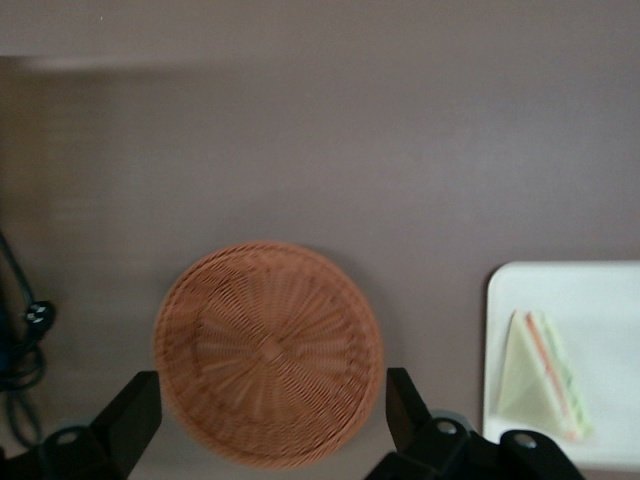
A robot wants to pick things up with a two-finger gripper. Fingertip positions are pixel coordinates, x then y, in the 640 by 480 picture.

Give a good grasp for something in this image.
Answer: [[527, 394], [588, 405]]

